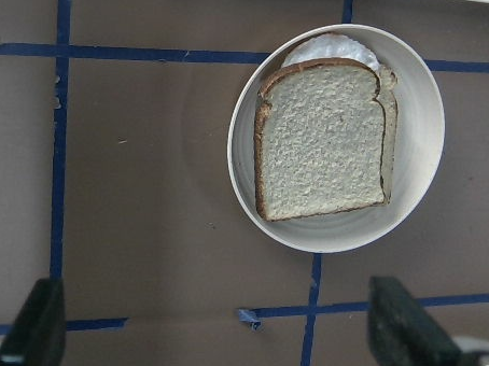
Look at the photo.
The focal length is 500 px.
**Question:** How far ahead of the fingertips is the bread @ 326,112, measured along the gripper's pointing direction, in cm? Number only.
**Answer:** 24.5

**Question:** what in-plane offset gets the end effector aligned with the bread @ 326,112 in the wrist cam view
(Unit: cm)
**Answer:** 10.9 to the right, then 3.0 up

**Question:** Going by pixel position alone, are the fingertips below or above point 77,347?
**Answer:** above

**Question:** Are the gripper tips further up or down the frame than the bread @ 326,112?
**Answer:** down

